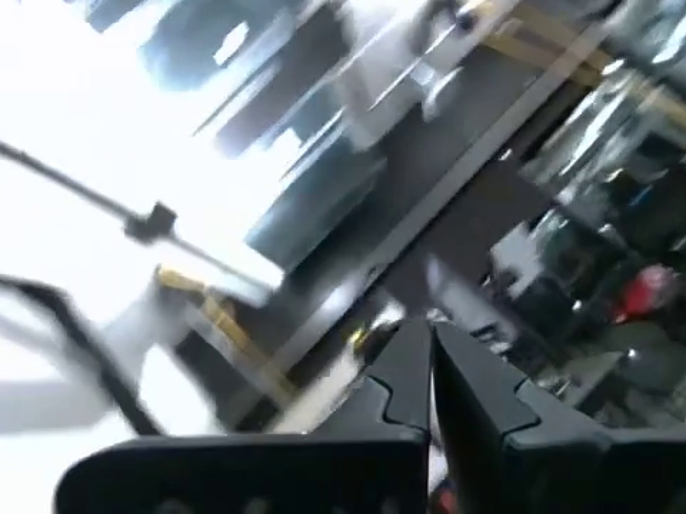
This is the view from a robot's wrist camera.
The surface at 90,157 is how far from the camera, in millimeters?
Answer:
2484 millimeters
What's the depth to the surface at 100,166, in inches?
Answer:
100.0 inches
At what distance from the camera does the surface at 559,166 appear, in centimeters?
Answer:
345.6 centimeters
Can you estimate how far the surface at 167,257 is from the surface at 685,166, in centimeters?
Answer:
292.0 centimeters
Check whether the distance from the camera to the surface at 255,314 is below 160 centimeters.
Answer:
No
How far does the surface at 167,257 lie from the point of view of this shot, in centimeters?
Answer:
303.6 centimeters
